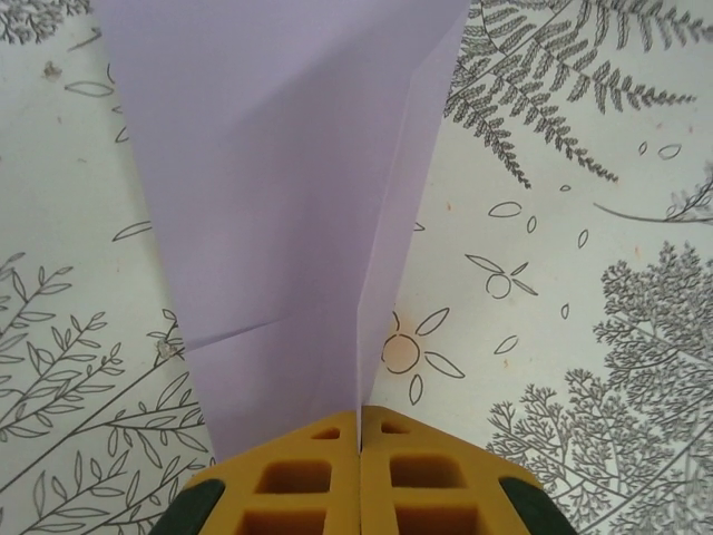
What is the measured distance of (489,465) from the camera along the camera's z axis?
0.066 m

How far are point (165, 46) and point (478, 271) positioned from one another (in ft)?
0.323

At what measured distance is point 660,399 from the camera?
0.114 m

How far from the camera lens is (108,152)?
10.4 centimetres

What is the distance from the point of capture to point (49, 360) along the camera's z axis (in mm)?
93

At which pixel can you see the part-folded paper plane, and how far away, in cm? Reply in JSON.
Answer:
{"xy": [291, 190], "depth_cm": 10.8}

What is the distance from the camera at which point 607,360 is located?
11.4 cm

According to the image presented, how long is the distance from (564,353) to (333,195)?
7.1 centimetres

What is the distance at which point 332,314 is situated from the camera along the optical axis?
10.4 cm

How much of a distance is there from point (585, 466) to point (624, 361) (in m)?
0.029

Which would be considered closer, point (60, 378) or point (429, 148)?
point (60, 378)

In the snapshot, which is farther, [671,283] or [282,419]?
[671,283]

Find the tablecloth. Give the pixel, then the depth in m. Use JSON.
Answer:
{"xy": [579, 223], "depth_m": 0.121}

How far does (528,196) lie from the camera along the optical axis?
12.0 cm

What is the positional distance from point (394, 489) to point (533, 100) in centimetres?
11.4

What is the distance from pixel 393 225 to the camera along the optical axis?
0.365 ft

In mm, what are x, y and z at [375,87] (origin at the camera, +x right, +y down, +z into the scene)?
(6, -48, 117)

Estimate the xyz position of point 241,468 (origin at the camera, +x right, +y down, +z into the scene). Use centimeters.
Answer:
(-1.7, 3.1, 6.7)
